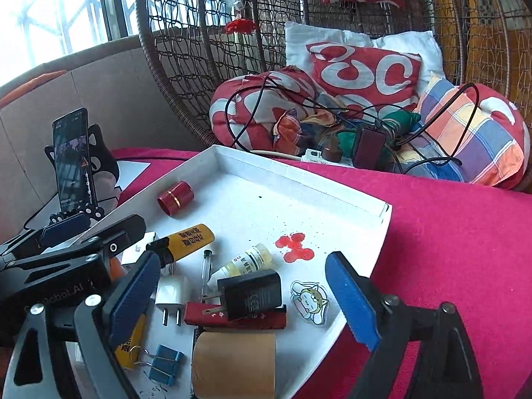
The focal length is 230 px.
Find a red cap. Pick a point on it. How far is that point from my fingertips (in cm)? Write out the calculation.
Where the fingertips would meet: at (243, 252), depth ≈ 12.9 cm
Red cap: at (175, 197), depth ≈ 26.9 cm
Ahead = object depth − fingertip depth = 26.9 − 12.9 = 14.0 cm
Right of the fingertips ≈ -8.2 cm
Down from the fingertips ≈ -2.7 cm
Straight-line distance = √(ahead² + right² + down²) = √(14.0² + (-8.2)² + (-2.7)²) = 16.4 cm
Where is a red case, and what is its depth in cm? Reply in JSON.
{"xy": [237, 318], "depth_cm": 14.5}
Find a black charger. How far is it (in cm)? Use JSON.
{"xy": [250, 294], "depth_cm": 14.5}
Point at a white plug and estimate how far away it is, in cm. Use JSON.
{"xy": [169, 291], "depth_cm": 16.8}
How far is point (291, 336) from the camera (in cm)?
14.7
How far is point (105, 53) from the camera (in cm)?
43.4
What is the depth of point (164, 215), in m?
0.28
